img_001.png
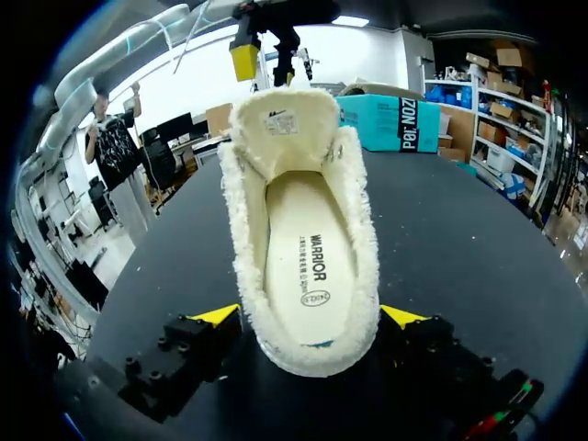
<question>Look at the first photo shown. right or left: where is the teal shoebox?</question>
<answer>Right.</answer>
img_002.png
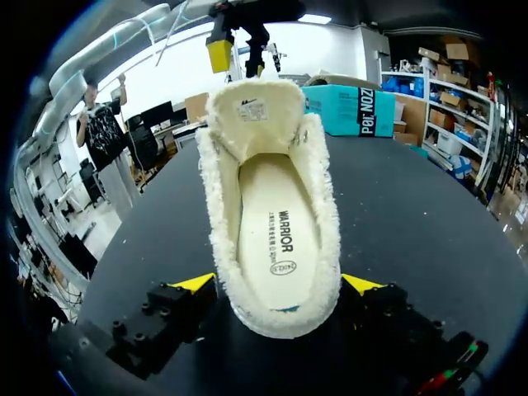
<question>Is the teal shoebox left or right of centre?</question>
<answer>Right.</answer>
